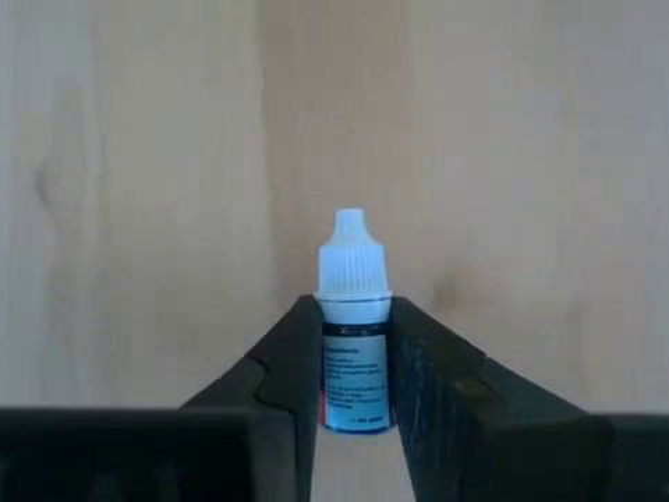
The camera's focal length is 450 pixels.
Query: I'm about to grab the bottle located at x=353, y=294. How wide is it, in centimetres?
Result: About 1.4 centimetres
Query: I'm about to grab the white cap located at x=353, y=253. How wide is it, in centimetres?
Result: About 1.4 centimetres
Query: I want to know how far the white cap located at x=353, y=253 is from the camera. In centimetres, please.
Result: About 9.7 centimetres
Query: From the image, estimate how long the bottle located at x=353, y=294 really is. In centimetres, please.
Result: About 4.8 centimetres
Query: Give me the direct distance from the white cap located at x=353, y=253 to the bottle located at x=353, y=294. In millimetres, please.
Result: About 9 millimetres
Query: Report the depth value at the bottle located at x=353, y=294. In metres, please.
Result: About 0.095 metres
